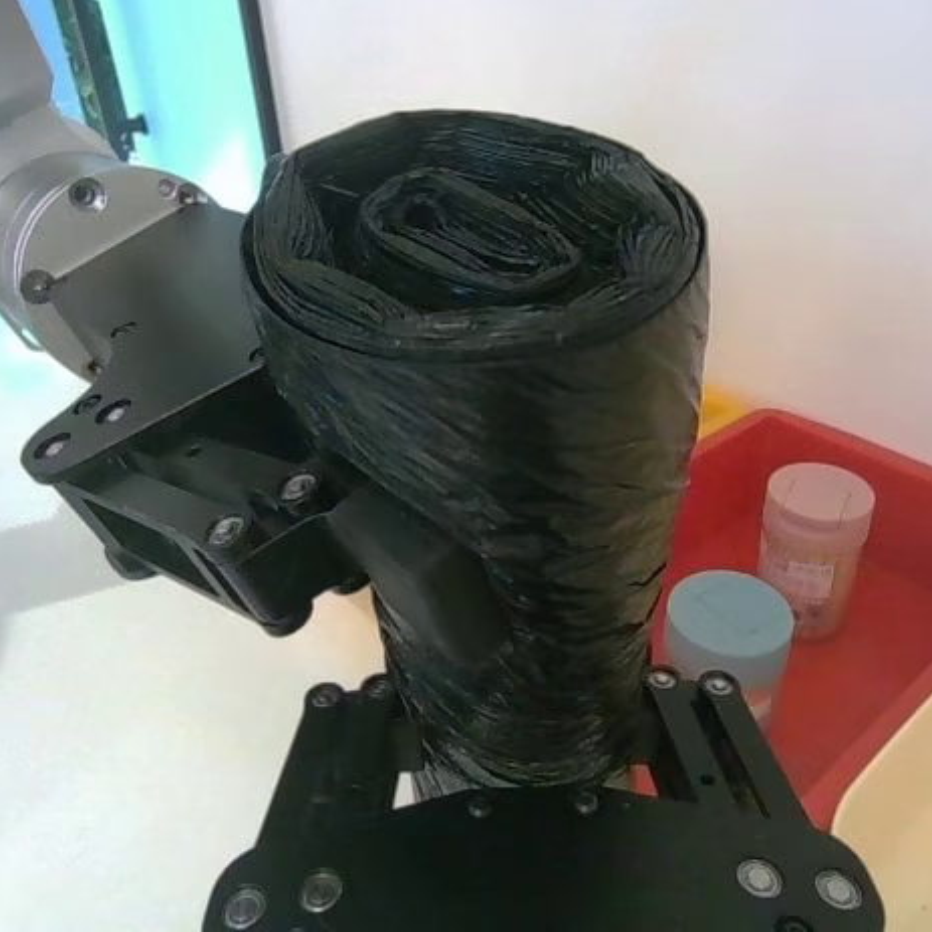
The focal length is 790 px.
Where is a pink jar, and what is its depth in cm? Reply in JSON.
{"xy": [818, 508], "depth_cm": 37.3}
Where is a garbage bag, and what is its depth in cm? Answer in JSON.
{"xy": [478, 288], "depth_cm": 9.7}
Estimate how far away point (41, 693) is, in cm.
42.1
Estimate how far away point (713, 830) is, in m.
0.106
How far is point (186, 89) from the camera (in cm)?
99.7
